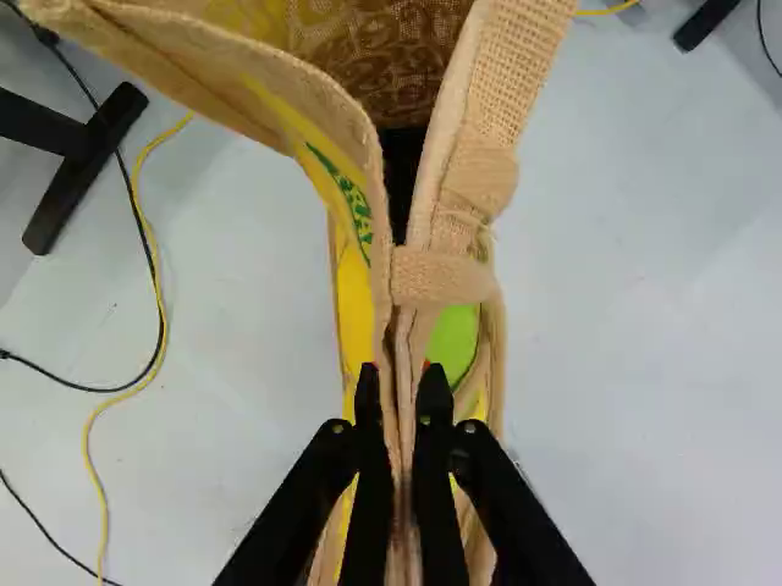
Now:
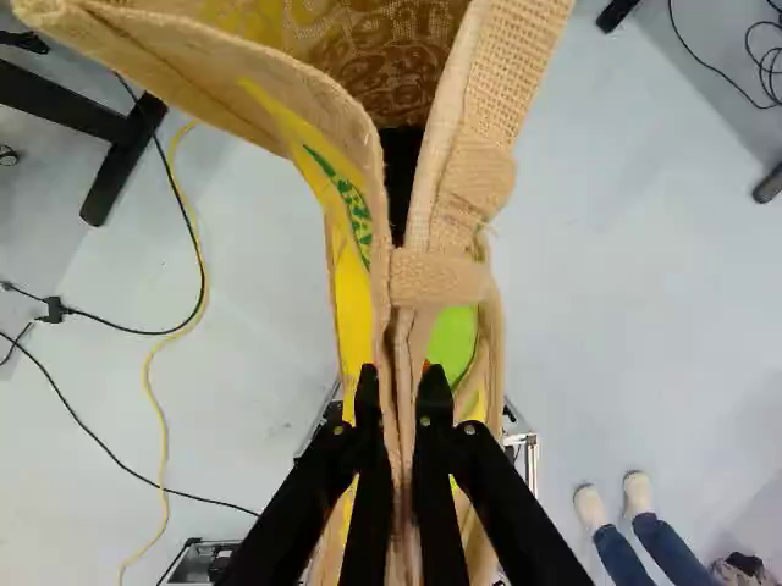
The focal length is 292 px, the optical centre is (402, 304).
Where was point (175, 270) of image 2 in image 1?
[129, 314]
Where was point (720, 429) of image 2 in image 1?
out of view
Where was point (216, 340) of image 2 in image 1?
[174, 404]
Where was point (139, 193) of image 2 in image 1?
[94, 218]
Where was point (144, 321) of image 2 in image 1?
[90, 374]
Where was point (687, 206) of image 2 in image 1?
[781, 265]
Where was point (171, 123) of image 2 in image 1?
[139, 135]
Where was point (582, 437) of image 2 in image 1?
[640, 554]
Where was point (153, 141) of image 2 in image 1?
[115, 156]
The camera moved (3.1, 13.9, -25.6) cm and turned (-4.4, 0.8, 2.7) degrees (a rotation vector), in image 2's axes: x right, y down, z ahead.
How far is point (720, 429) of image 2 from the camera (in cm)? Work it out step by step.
Same point in image 1: out of view, so can't triangulate
Estimated depth ≈ 121.8 cm
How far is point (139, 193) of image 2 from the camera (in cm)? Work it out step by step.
Same point in image 1: (94, 218)
Lens distortion: too large to triangulate
Estimated depth ≈ 108.2 cm
